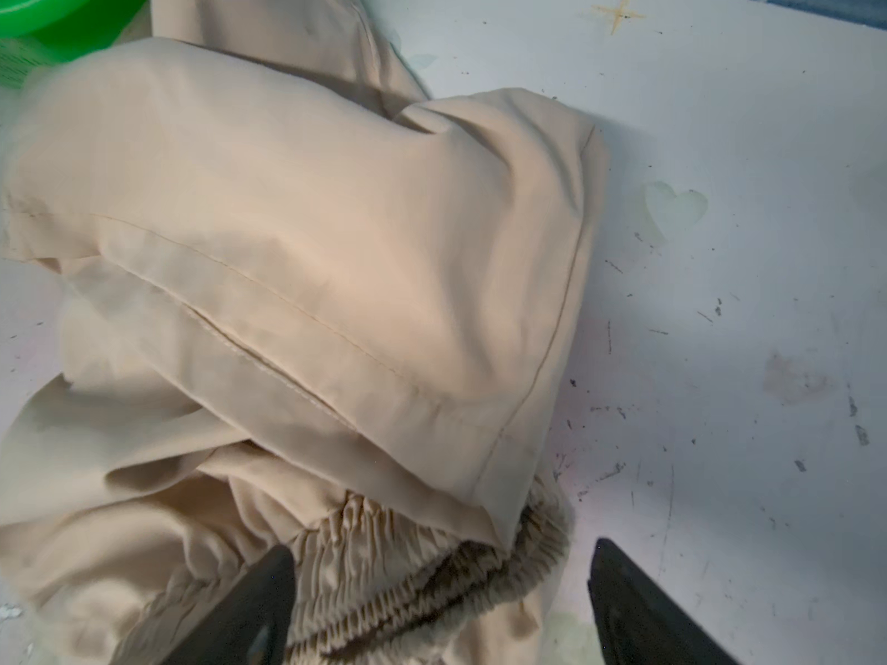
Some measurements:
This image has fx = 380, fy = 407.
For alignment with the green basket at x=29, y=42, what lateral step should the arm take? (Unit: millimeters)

Left by 188 millimeters

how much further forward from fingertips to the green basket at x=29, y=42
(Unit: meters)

About 0.159 meters

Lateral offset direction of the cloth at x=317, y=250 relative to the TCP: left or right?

Left

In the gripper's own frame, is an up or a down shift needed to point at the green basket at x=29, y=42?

Up

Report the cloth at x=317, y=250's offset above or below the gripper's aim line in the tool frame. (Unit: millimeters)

Up by 53 millimeters

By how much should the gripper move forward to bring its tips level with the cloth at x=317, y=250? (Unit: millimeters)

About 84 millimeters

